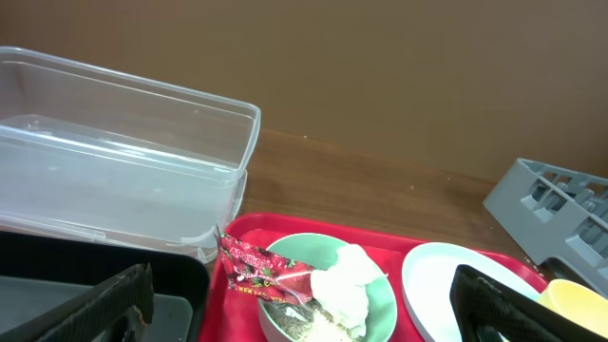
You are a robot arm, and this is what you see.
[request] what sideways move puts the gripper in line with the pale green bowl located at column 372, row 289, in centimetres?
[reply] right: 6 centimetres
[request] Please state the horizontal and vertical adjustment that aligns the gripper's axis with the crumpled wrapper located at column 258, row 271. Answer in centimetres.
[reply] left: 4 centimetres, down: 10 centimetres
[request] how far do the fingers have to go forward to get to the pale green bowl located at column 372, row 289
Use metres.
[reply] 0.13 metres
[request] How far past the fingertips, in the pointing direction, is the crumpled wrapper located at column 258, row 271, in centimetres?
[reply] 11 centimetres
